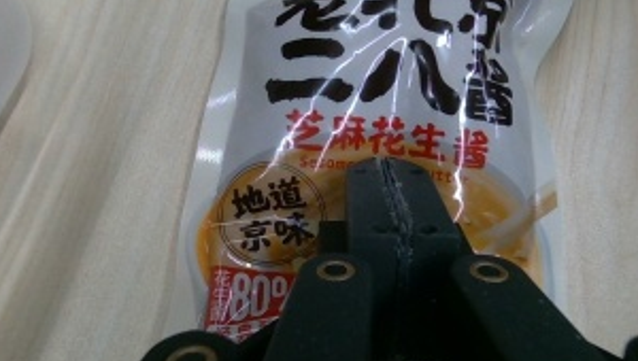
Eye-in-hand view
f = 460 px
Operator: Estimate, in the real 3D scene, the distance from point x=213, y=94 to point x=422, y=151.
Robot: Roughly 5.6 cm.
Operator: Can you measure point x=69, y=215 to point x=164, y=296?
Robot: Roughly 3.0 cm.
Operator: Would you say point x=422, y=151 is behind point x=213, y=94, depth-wise, from the camera's view?
Robot: Nope.
